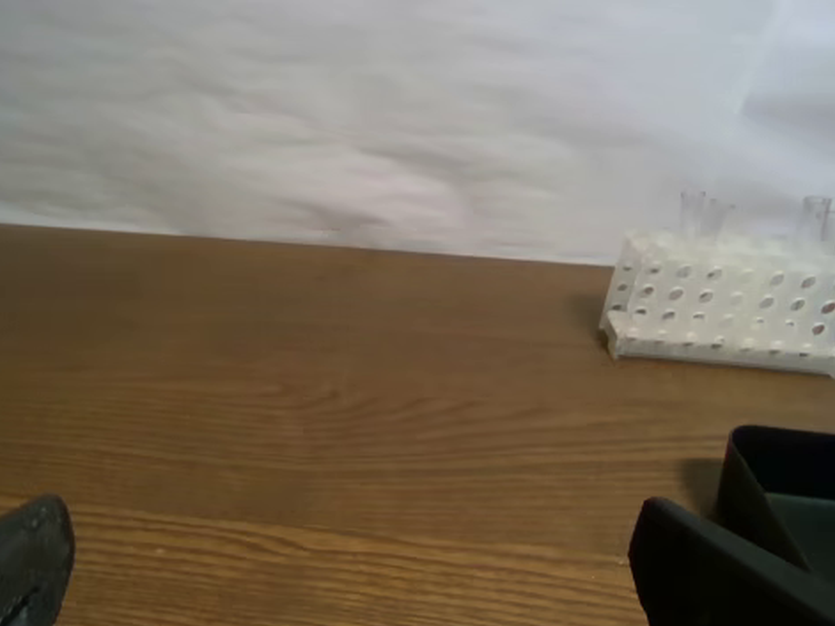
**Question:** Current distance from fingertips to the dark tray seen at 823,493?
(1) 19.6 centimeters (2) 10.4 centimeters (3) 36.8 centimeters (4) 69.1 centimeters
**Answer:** (3)

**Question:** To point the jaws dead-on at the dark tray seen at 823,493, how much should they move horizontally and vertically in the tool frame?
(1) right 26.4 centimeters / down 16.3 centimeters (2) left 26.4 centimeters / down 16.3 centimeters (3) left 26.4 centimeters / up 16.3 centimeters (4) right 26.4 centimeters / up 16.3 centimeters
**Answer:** (1)

